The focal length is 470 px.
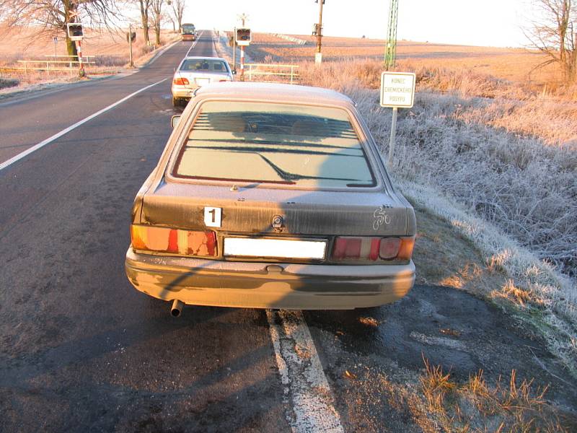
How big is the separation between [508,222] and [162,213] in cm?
669

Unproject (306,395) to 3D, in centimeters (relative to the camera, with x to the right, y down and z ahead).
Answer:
(10, 97, 255)

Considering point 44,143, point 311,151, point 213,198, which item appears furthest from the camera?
point 44,143

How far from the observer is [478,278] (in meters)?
4.26

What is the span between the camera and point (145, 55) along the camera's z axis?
49844mm

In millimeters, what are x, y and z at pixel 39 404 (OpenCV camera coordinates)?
(-1271, 959, 2402)

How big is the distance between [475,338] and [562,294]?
1.37 meters

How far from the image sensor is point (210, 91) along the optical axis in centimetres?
358

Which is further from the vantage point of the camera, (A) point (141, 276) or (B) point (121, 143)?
(B) point (121, 143)

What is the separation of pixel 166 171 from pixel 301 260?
103cm

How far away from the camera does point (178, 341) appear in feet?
9.87

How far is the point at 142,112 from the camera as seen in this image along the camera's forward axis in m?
13.0

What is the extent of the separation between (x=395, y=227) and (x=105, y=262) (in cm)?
263

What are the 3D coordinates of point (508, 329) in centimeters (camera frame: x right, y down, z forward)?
(159, 82, 341)

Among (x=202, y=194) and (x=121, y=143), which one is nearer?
(x=202, y=194)

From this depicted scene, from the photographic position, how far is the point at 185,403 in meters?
2.45

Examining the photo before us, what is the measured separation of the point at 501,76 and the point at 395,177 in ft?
94.6

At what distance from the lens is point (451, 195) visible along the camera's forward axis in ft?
27.8

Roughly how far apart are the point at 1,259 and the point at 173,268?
87.8 inches

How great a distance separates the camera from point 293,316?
339cm

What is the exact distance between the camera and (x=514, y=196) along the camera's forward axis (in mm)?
8492

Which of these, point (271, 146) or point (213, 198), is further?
point (271, 146)

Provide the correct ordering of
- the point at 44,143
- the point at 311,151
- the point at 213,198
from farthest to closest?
the point at 44,143, the point at 311,151, the point at 213,198
